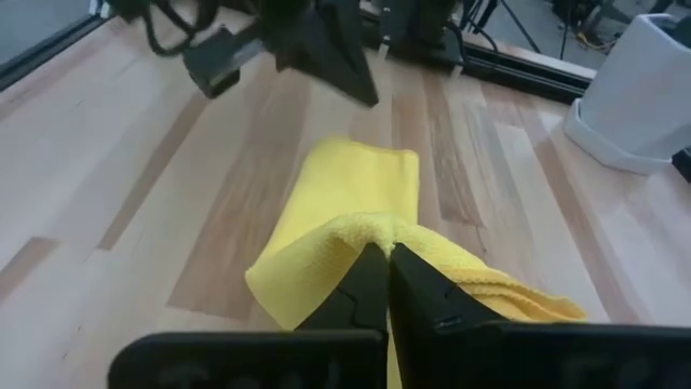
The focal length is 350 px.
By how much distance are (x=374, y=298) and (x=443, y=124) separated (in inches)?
14.14

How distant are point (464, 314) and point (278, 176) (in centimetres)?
23.5

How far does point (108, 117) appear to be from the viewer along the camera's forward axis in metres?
0.280

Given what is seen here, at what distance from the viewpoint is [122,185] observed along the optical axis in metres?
0.240

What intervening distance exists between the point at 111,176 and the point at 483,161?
33.2 centimetres

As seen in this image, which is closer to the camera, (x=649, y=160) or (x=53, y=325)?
(x=53, y=325)

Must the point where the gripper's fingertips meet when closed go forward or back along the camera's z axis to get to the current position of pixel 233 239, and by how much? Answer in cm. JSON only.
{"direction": "forward", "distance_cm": 12.5}

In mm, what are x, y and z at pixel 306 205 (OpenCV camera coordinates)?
(-29, 7, 248)

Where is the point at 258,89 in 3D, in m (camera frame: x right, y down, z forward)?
(-0.090, -0.109, 0.356)

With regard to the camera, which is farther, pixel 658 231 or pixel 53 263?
pixel 658 231

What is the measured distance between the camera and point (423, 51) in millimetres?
468

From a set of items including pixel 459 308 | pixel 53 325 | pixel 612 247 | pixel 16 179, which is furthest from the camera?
pixel 612 247

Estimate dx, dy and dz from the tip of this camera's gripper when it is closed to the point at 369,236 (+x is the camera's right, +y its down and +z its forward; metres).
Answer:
(-0.003, -0.006, 0.002)

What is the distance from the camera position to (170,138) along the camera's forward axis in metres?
0.281

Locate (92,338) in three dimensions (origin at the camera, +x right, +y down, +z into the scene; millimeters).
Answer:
(-129, 72, 176)

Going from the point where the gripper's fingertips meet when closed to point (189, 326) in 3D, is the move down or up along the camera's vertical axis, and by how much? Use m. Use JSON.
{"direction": "down", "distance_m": 0.053}

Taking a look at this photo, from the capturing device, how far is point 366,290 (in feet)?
0.239

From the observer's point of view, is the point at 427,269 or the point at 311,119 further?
the point at 311,119

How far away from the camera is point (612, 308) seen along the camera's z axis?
274 mm

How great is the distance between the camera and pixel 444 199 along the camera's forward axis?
313 millimetres

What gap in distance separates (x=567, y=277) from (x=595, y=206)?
123 mm

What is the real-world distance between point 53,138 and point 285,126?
175 millimetres

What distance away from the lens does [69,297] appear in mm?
186

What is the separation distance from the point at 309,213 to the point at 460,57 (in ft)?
1.164

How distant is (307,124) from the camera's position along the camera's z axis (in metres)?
0.337

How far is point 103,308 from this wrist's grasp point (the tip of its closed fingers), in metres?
0.167

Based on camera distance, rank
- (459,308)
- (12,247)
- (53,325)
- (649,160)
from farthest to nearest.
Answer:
(649,160), (12,247), (53,325), (459,308)
